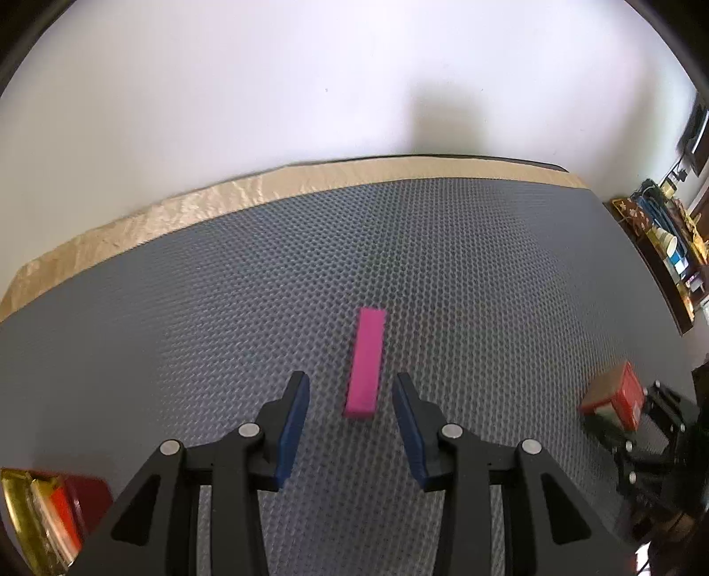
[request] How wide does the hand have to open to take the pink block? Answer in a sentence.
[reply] For the pink block, the width is 16 millimeters.
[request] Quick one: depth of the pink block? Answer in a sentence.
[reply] As far as I can tell, the pink block is 138 millimeters from the camera.
